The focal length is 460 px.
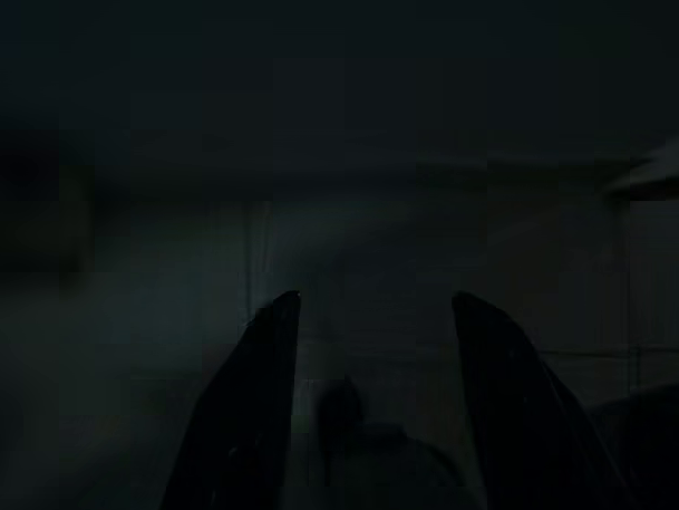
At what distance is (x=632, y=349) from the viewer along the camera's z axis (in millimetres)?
708

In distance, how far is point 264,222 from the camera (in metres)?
0.693

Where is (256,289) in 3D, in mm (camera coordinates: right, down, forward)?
(-122, 51, 677)

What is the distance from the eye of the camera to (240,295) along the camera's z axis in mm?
685

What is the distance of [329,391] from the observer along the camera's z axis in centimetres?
62.2

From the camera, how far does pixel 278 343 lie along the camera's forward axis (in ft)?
0.294

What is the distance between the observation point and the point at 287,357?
0.092 metres

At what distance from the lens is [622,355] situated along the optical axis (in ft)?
2.334

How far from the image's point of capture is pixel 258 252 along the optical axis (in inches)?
27.09

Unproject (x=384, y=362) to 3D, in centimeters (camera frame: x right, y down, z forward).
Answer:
(6.3, 15.1, 64.1)

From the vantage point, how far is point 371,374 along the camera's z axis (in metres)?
0.634
